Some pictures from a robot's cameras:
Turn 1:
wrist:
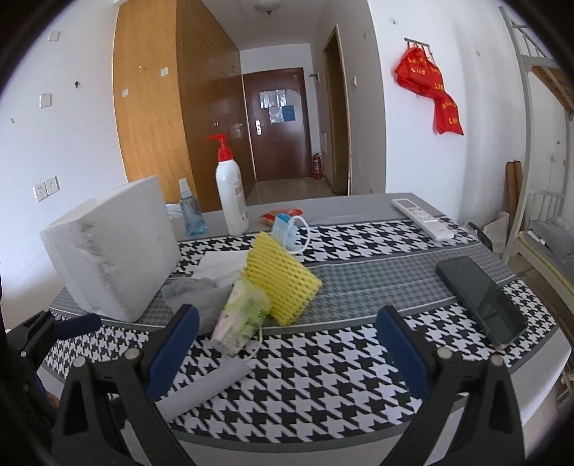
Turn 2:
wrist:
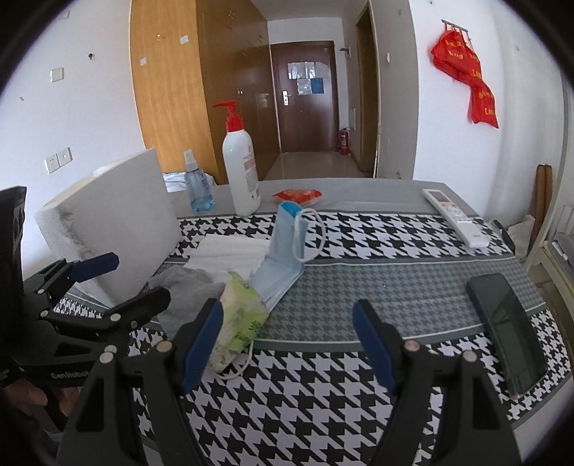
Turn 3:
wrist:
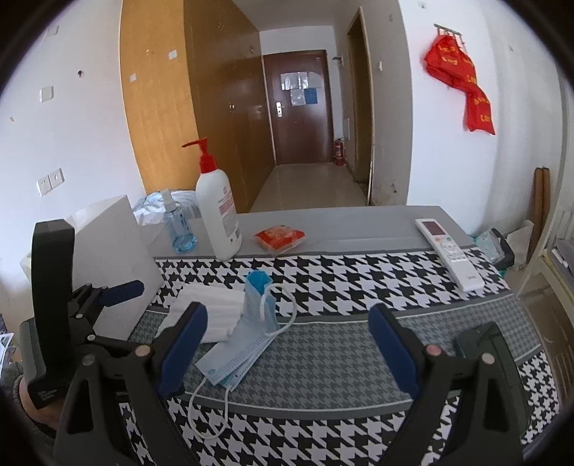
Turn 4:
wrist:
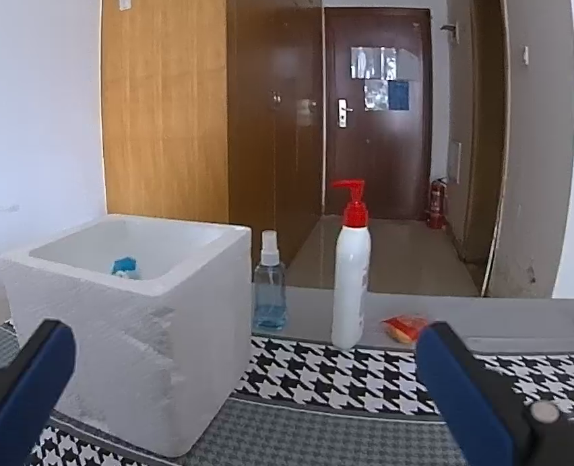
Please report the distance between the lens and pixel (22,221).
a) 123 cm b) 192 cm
a) 123 cm
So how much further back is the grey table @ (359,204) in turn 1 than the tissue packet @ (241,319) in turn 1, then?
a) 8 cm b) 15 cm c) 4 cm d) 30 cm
d) 30 cm
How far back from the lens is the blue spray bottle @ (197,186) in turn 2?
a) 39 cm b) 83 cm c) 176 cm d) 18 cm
a) 39 cm
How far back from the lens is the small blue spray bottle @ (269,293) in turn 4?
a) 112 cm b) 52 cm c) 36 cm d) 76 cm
b) 52 cm
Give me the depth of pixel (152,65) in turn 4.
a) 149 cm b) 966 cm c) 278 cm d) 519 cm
a) 149 cm
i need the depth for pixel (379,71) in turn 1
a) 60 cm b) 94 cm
b) 94 cm
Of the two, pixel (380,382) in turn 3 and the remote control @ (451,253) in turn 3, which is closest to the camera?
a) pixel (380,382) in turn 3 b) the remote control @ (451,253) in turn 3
a) pixel (380,382) in turn 3
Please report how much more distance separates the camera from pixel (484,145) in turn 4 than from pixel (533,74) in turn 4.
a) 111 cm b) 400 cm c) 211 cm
a) 111 cm
